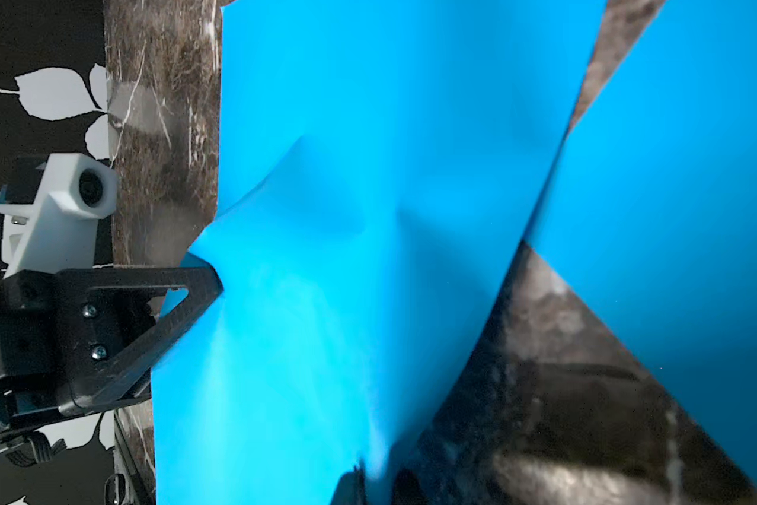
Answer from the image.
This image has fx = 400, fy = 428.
- How do I reposition the tool tip sideways and up or down so it's aimed at the paper @ column 364, row 137? (in cm) Round it. Just the number. Count left and down as positive.
= (0, -6)
- How far is the paper @ column 364, row 137 from me, looking through this camera? (in cm) Round it. Just the number.
= 11
